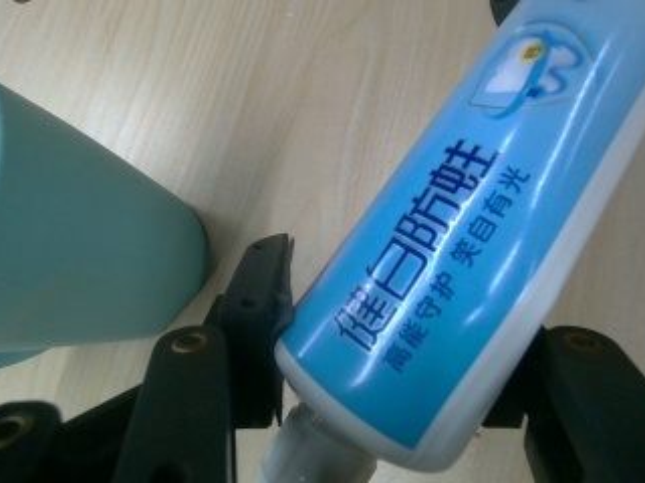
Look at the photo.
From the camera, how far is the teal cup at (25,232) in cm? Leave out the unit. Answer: 11.6
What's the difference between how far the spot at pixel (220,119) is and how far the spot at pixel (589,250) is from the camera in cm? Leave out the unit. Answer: 7.3
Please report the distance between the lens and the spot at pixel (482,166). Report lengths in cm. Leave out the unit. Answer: 8.3
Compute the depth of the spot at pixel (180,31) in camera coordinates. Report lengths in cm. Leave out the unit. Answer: 25.0
